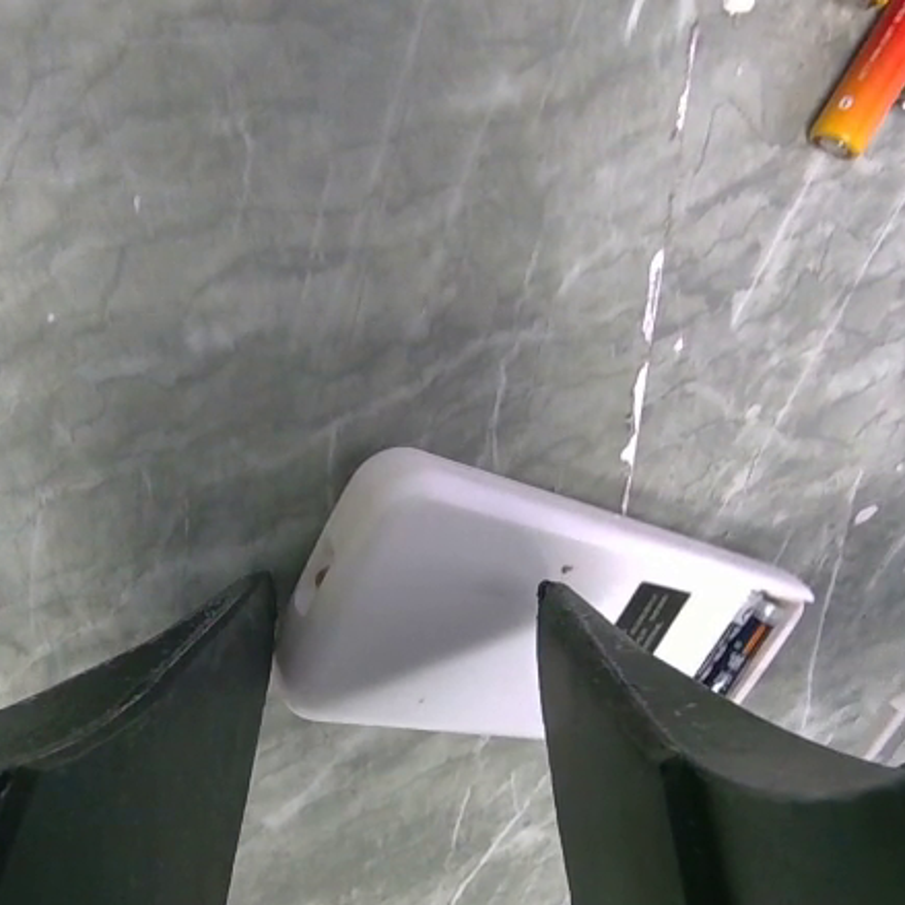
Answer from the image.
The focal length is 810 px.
How far do the fingertips need to slide left or right to match up with the battery at pixel (877, 91), in cm? Leave out the unit. Count right as positive. +8.5
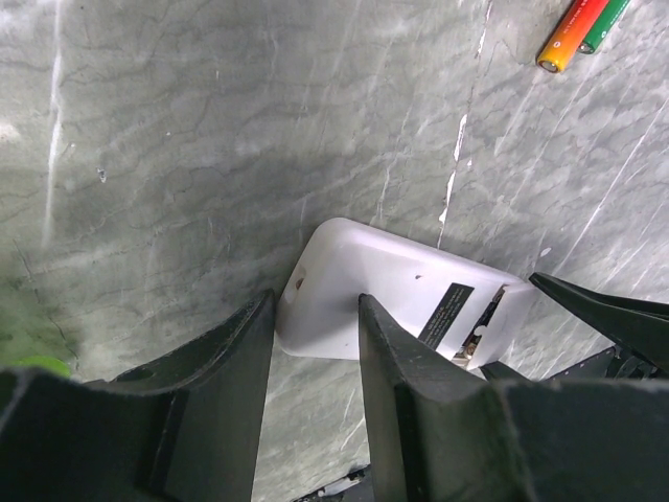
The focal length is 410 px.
How far do the fingertips need to slide left or right to match up with the battery at pixel (560, 37), in cm? Leave out the unit. Count right as positive. +8.9
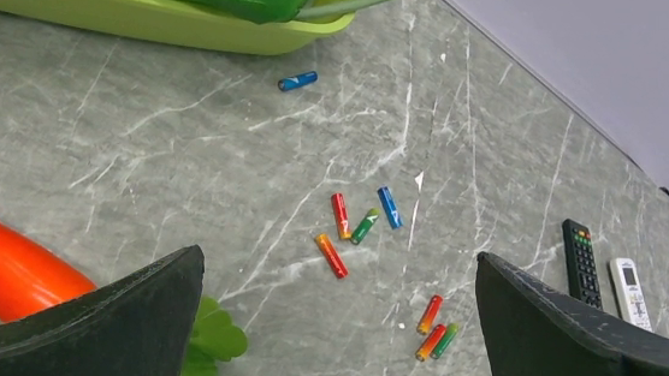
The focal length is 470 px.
How far do the fingertips need to slide left or right to match up with the carrot at pixel (21, 280), in cm? Leave out the unit. Count right as positive. -18.5
